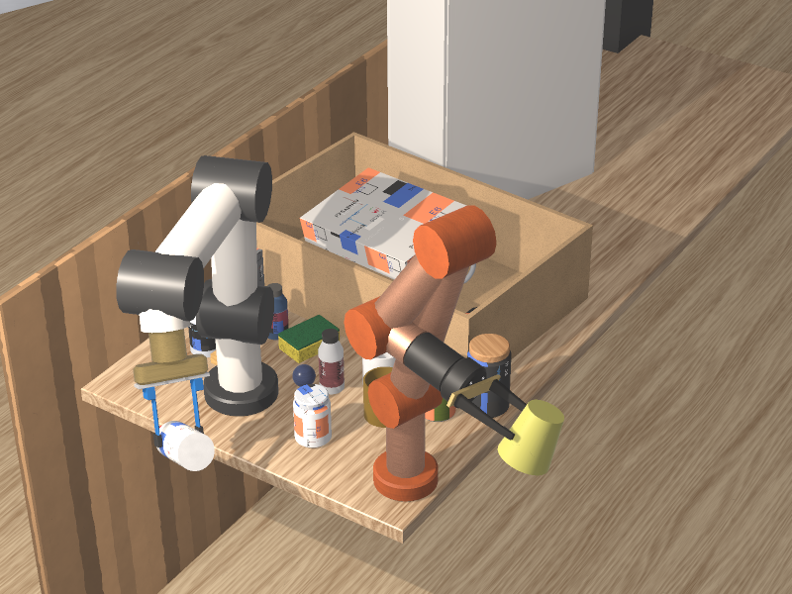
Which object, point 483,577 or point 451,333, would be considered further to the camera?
point 483,577

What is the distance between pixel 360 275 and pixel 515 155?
1.976 ft

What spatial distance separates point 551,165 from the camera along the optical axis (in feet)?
12.03

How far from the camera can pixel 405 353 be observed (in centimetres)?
260.7

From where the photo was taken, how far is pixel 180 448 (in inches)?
105.85

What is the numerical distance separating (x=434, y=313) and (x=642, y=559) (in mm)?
1606

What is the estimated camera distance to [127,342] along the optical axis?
349.8 cm

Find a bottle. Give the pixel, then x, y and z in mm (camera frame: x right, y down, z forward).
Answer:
[331, 362], at (-117, 119, 3063)

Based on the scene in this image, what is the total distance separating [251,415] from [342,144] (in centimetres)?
73.3

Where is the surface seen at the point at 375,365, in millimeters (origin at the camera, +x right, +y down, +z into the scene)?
(-37, 124, 3063)

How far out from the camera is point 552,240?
3332 millimetres

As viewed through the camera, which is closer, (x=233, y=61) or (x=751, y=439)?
(x=751, y=439)

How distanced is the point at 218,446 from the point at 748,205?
2.78m

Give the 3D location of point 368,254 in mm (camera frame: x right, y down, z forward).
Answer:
(-51, -79, 3199)

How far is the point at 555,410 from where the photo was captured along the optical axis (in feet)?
8.29

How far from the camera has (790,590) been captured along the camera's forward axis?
3.90 m

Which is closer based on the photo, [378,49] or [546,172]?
[546,172]

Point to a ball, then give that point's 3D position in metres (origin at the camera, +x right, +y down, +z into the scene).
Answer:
(303, 375), at (-0.169, 0.144, 3.094)

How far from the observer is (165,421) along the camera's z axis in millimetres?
3042
